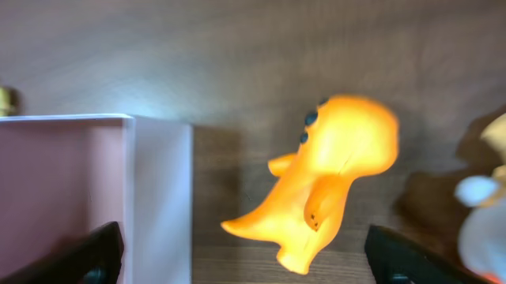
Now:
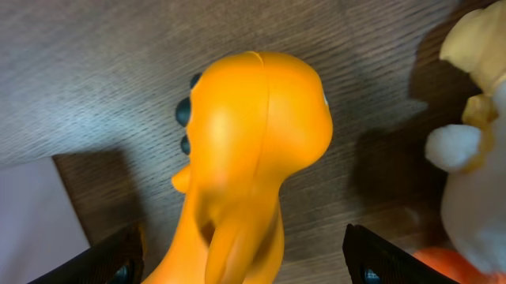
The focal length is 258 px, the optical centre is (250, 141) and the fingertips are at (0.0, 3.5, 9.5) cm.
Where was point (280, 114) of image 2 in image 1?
[370, 134]
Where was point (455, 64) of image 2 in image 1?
[489, 144]
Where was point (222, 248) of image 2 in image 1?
[319, 196]
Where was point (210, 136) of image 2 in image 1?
[324, 137]
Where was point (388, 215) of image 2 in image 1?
[418, 238]
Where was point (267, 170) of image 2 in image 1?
[350, 168]
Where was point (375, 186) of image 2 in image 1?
[413, 212]
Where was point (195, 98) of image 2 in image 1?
[322, 112]
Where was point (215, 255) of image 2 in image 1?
[313, 198]
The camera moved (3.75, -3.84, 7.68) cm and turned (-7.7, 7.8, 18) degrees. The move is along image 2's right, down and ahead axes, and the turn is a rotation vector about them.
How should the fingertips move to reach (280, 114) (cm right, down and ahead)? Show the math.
Same point in image 1: (370, 134)
Lens distortion: small
With the camera's turn undone = (370, 134) rotated by (7.7, -7.8, -18) degrees = (319, 70)
Shift in y = 70 - 114 = -44 px
Pixels from centre = 70 - 141 = -71 px
Depth = (focal length · move down - pixels from centre · move ahead) / shift = (258 · (-3.84) - (-71) · 7.68) / (-44) = (-990.72 - (-545.28)) / (-44) = -445.44 / (-44) = 10.1 cm
Right of the camera = (x - centre x) · depth / focal length = (280 - 250) · 10.1 / 258 = 1.2 cm
Down from the camera = (y - centre y) · depth / focal length = (114 - 141) · 10.1 / 258 = -1.1 cm
Offset = (right, down, depth) - fingertips = (1.2, -1.1, 10.1) - (0.0, 3.5, 9.5) = (1.2, -4.6, 0.6) cm
Would the fingertips close on that exact spot? no
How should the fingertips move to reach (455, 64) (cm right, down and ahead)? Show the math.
Same point in image 1: (489, 144)
Lens distortion: small, but the parallax is too slight for a reliable depth
Depth by eye ≈ 13.5 cm
Right of the camera ≈ 10.9 cm
Down from the camera ≈ -4.1 cm
Offset = (right, down, depth) - fingertips = (10.9, -4.1, 13.5) - (0.0, 3.5, 9.5) = (10.9, -7.6, 4.0) cm
Would the fingertips close on that exact spot? no
